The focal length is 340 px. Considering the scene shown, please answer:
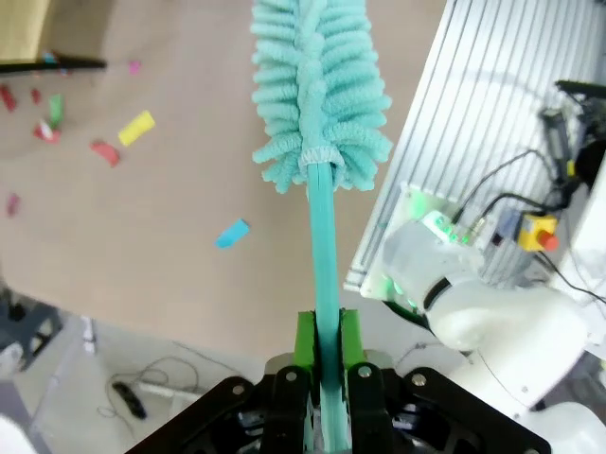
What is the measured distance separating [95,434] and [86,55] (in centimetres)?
275.6

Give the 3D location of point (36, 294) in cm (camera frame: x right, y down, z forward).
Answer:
(-47.7, 10.9, 46.5)

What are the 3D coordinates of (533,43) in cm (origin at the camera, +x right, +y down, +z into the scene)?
(45.7, -38.2, 51.1)

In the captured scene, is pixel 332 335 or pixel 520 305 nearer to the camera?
pixel 332 335

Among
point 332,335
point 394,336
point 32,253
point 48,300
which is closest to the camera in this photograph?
point 332,335

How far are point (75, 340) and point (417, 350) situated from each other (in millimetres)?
1911

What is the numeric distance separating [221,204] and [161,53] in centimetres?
21.2

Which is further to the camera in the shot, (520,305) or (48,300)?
(48,300)

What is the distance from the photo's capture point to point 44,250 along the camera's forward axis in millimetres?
435

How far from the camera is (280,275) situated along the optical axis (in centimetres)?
49.9

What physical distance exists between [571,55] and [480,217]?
45.0 cm

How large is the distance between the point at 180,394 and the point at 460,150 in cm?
186.4

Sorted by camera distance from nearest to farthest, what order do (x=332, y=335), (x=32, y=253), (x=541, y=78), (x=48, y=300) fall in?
(x=332, y=335), (x=32, y=253), (x=48, y=300), (x=541, y=78)

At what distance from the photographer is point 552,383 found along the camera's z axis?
11.90 inches

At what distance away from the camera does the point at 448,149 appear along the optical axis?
0.588m

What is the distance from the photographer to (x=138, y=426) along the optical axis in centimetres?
190.4

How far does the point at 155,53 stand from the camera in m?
0.350

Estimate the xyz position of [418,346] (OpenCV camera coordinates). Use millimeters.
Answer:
(613, 630, 1767)

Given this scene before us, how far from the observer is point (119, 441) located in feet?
6.512

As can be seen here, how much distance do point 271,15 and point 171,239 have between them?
14.79 inches

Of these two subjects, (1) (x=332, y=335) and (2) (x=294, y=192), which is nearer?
(1) (x=332, y=335)

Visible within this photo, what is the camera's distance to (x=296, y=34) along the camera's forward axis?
0.445 feet

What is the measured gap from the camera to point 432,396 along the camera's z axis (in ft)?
0.293
